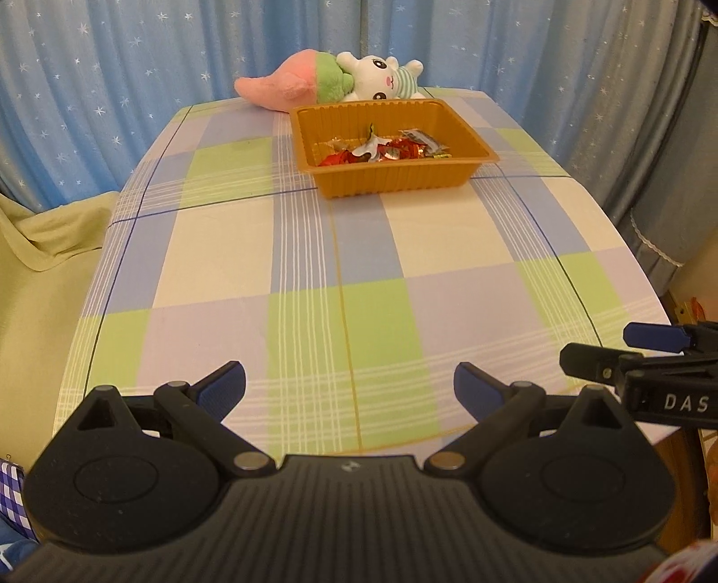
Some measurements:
depth reading for the spot at [268, 272] (centimeters): 37.7
range the spot at [268, 272] to the orange plastic tray at [419, 176] (centimeters): 23.7
the orange plastic tray at [419, 176] z-depth (centimeters): 43.2
measured depth of the spot at [339, 103] (centimeters): 50.8
nearest to cam (the spot at [510, 163]|the spot at [326, 370]): spot at [326, 370]
Euclidean distance the spot at [245, 145] to the spot at [393, 112] (centimeters): 27.0
depth to the spot at [393, 112] (centimeters): 52.6
